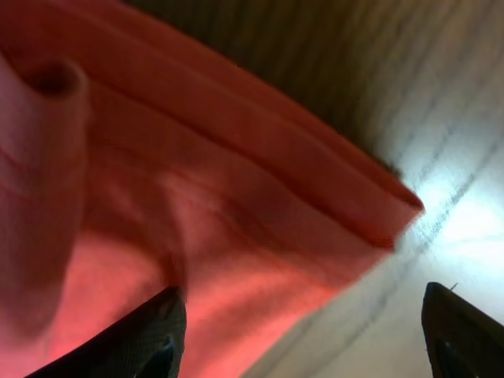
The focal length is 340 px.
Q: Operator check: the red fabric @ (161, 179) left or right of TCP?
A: Left.
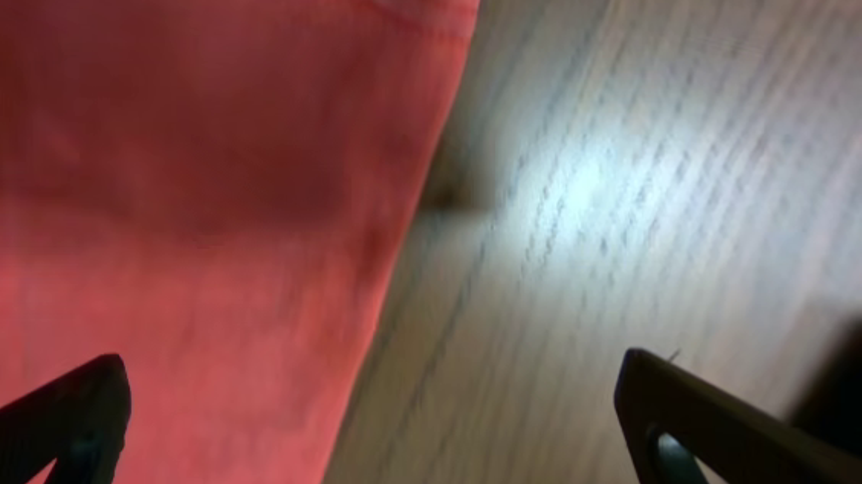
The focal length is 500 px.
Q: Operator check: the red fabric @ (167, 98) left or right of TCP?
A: Left.
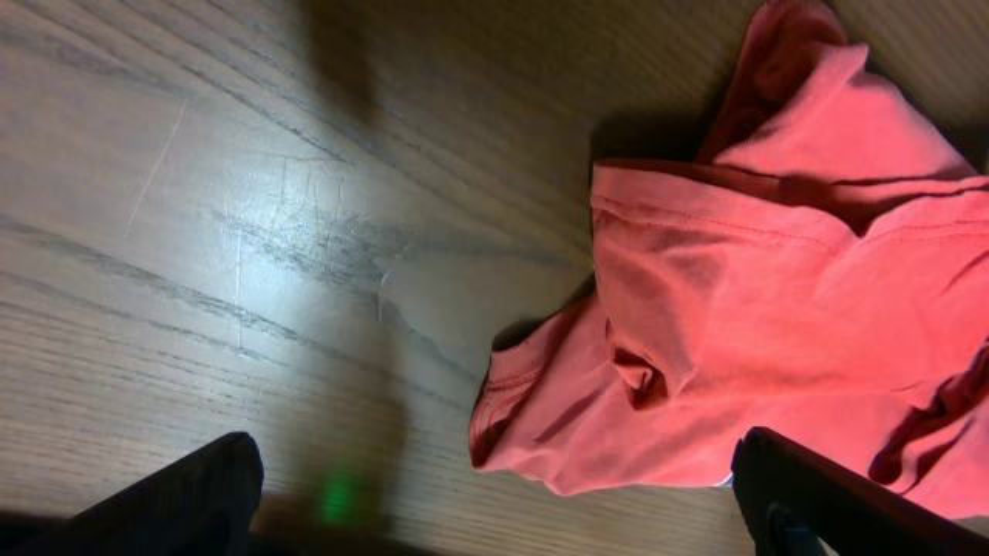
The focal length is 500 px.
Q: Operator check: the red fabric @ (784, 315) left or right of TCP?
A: Right.
